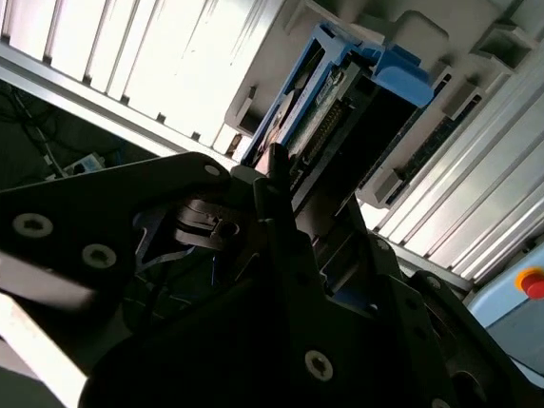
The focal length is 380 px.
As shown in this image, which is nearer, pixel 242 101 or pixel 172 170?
pixel 172 170

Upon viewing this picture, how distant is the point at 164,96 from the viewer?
1.255 feet

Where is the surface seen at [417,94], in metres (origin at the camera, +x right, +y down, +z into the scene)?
(0.044, -0.033, 0.114)

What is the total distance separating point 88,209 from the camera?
0.258ft

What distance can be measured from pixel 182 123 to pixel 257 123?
8.0 centimetres

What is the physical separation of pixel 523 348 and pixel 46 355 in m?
0.61

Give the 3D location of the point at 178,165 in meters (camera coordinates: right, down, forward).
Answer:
(-0.026, -0.011, 0.106)

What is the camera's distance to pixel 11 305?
0.218 ft

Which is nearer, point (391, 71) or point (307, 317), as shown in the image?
point (307, 317)

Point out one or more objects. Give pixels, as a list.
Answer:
- disk (324,126)

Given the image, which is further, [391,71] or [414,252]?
[414,252]

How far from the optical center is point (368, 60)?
0.416 feet

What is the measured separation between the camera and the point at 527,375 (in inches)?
21.11

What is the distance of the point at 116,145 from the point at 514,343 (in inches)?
49.13

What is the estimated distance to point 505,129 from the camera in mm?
393

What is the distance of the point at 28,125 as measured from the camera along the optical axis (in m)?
1.26

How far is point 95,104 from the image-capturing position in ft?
1.28
